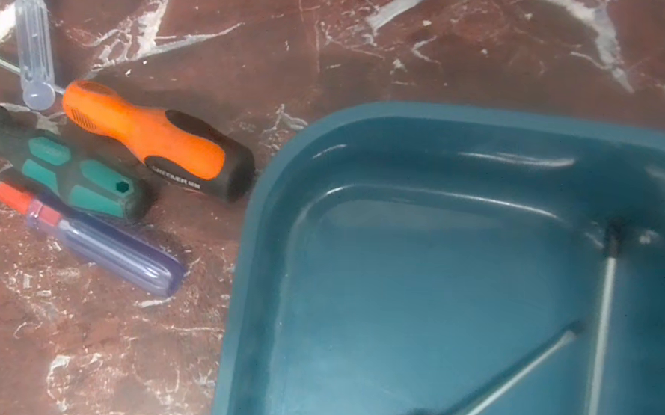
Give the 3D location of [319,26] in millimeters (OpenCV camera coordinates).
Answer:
(-8, -84, 256)

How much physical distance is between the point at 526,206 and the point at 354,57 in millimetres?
96

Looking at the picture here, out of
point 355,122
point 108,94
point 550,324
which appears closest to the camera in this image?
point 355,122

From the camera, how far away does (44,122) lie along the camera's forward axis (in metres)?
0.239

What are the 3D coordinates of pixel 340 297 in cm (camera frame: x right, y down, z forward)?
(0.1, 3.8, 24.1)

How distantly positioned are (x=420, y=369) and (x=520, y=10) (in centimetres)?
15.8

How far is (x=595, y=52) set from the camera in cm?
26.5

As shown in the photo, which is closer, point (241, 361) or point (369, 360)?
point (241, 361)

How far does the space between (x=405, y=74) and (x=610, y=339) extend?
130mm

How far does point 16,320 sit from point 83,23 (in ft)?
0.502

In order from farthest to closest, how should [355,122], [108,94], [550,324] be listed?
[550,324] > [108,94] > [355,122]

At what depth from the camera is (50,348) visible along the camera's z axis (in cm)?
22.8

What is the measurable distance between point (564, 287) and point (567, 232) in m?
0.021

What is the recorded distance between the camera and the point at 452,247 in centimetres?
24.7

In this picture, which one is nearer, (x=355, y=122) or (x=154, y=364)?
(x=355, y=122)

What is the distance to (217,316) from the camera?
0.782ft

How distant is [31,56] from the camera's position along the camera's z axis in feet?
0.713

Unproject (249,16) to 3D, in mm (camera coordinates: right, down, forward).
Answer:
(-43, -91, 254)

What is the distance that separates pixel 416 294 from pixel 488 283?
3.0cm

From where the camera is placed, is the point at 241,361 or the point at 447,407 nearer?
the point at 241,361

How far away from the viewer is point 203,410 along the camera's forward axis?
233 millimetres

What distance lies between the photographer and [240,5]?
254 millimetres

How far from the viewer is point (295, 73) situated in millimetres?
253
